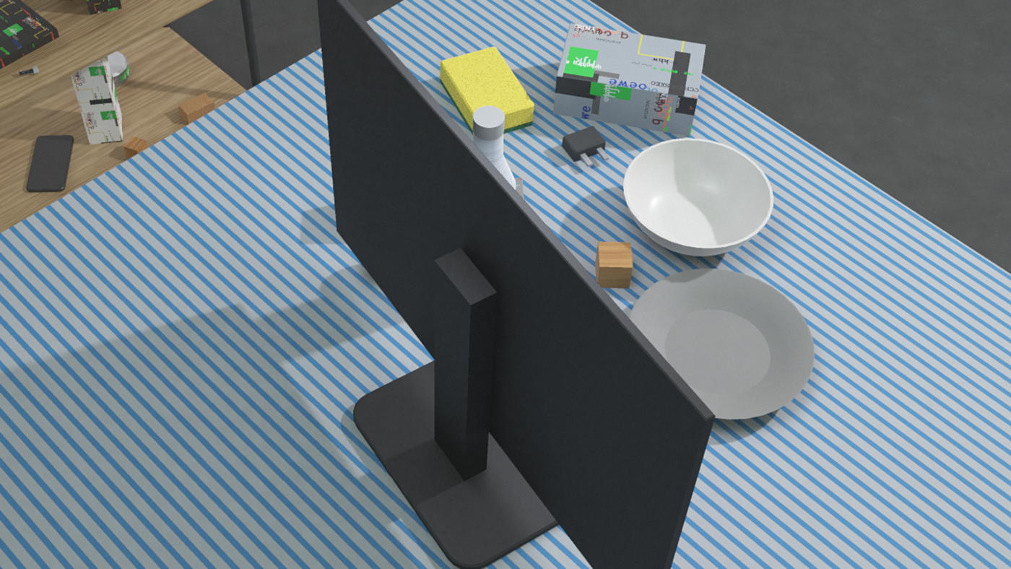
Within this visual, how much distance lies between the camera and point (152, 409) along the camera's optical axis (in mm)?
1320

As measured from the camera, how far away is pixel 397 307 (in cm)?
131.4

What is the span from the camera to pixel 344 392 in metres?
1.34

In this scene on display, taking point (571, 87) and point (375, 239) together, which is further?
point (571, 87)

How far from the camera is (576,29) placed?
5.299 feet

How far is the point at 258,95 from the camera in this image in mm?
1608

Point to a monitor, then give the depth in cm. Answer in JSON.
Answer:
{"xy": [497, 340], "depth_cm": 111.8}

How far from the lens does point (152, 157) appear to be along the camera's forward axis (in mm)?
1537

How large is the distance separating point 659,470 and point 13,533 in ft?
2.08

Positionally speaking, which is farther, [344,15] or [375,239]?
[375,239]

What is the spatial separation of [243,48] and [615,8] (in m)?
0.82

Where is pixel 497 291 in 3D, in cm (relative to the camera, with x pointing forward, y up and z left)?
(107.3, -0.5, 0.6)

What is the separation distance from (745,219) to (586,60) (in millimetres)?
273

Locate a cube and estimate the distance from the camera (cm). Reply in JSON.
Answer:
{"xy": [614, 264], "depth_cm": 141.7}

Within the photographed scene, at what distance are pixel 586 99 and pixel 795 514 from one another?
0.56 meters

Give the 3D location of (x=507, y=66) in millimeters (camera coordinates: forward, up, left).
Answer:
(1609, 263, -2)

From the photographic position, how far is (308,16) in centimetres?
289.9

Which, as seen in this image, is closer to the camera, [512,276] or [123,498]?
[512,276]

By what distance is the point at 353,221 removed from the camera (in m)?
1.32
